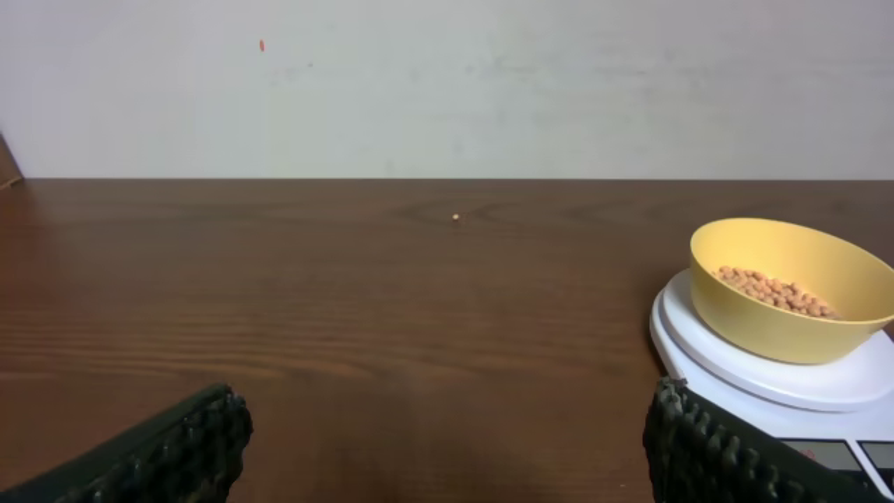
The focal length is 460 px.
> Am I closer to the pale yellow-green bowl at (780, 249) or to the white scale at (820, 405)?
The white scale
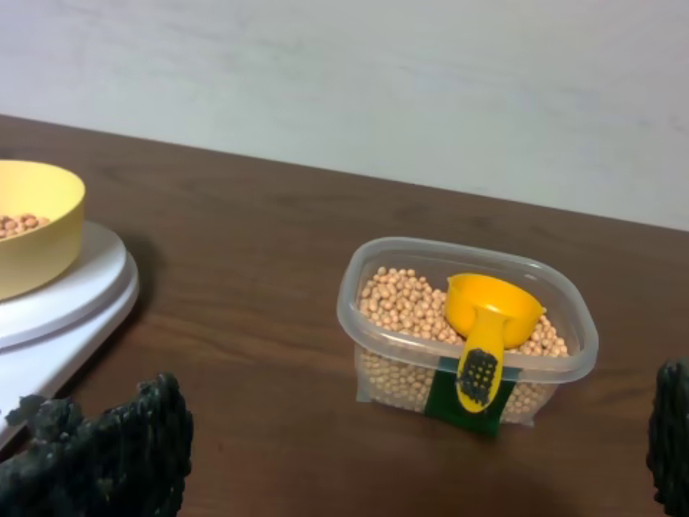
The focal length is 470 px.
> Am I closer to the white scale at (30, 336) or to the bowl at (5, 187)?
The white scale
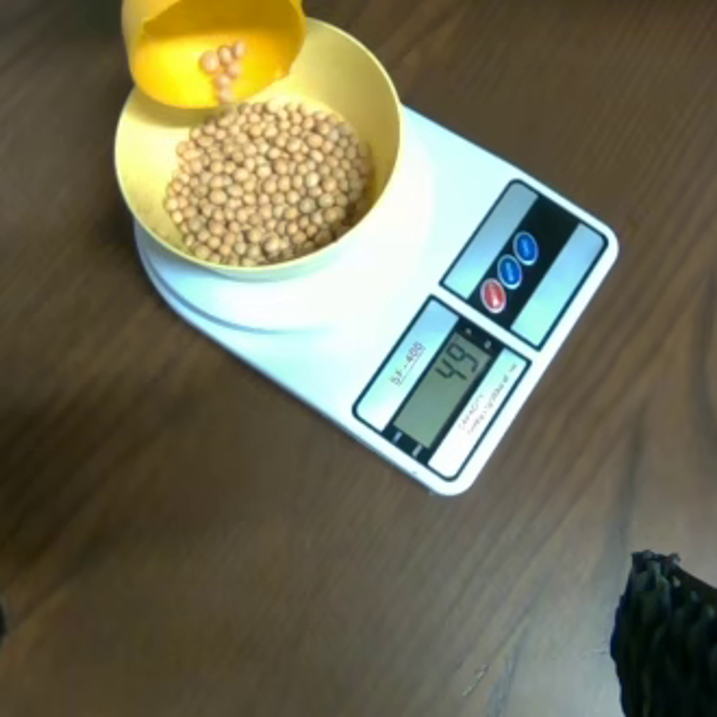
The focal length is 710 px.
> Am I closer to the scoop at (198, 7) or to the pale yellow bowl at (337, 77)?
The scoop
